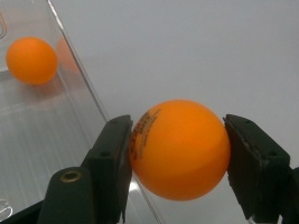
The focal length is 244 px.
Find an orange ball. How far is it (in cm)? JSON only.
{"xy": [178, 149], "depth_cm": 7.0}
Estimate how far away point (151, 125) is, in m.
0.074
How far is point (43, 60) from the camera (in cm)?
19.9
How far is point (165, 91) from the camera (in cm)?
25.6
